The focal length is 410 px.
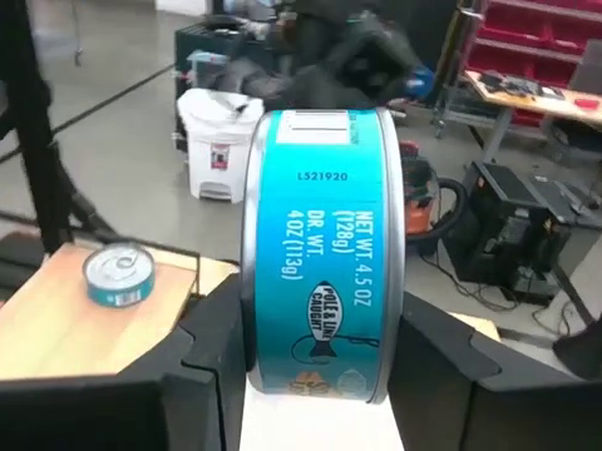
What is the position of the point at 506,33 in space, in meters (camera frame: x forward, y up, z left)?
(3.807, 1.763, -1.871)

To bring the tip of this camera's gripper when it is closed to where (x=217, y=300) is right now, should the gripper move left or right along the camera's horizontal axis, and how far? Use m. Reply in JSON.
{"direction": "left", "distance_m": 0.022}

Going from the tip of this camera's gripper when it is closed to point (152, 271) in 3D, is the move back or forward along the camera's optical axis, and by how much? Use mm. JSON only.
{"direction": "forward", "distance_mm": 400}

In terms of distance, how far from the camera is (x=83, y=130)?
297.7 cm

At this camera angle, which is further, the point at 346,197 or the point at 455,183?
the point at 455,183

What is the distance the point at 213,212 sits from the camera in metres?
2.374

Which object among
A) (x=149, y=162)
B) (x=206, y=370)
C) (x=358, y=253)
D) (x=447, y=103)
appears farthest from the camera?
(x=447, y=103)

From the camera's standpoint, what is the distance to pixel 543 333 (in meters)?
2.067

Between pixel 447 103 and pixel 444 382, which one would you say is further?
pixel 447 103

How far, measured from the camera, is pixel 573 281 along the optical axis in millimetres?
2503

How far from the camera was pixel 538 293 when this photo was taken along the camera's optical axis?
2262 millimetres

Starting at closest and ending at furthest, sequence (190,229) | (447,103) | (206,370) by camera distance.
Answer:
(206,370), (190,229), (447,103)

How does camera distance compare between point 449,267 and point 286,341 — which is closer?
point 286,341

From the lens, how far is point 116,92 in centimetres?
367.4

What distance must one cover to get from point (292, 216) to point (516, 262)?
2.436m

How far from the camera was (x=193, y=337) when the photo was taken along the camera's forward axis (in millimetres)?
70

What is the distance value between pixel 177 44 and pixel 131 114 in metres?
1.126

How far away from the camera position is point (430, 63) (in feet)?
13.869

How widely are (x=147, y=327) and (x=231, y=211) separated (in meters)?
1.961

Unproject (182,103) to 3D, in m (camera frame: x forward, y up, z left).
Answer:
(2.265, 0.694, 0.675)

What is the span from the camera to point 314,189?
87mm

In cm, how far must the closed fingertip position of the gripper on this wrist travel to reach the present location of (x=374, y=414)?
56.4

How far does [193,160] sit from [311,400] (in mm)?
1929

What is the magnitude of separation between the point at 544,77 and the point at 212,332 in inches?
183.51

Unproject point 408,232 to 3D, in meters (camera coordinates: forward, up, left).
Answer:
(2.236, -0.038, -0.577)

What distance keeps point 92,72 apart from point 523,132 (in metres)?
4.247

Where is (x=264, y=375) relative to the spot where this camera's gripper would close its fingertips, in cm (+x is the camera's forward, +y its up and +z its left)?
(-1.5, -1.6, 1.3)
